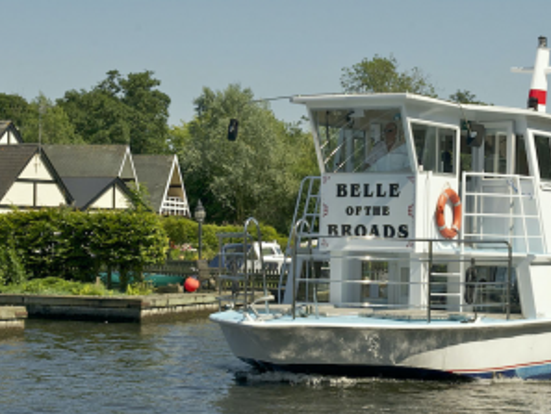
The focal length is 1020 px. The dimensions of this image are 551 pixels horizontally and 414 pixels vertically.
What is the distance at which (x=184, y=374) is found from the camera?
19405mm

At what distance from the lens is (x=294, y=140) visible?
78.4 m

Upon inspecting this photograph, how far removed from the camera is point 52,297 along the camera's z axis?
2900 centimetres

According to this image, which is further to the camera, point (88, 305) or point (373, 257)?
point (88, 305)

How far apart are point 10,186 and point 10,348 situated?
3173cm

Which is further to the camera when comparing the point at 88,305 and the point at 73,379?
the point at 88,305

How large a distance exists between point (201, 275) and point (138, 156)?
4290cm

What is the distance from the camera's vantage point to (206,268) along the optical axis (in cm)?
3539

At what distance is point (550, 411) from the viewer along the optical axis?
50.6 ft

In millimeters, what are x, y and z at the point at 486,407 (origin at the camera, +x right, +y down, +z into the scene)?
(3234, 3064, 15455)

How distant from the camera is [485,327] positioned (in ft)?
54.0

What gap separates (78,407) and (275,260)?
2393cm

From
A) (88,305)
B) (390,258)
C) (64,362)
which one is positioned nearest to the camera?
(390,258)

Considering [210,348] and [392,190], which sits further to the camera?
[210,348]

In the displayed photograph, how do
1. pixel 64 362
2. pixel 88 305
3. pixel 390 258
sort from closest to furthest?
pixel 390 258, pixel 64 362, pixel 88 305

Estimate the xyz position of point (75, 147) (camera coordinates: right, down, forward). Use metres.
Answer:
(-13.98, -4.15, 71.67)

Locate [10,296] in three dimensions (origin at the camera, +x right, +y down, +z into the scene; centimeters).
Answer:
(-750, 252, 2915)

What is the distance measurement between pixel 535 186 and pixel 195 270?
65.4 ft

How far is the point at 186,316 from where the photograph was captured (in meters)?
30.5

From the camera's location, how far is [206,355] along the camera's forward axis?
22.0 metres

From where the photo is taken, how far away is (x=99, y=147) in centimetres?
7116

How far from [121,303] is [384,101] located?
535 inches

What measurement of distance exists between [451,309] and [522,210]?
2149 mm
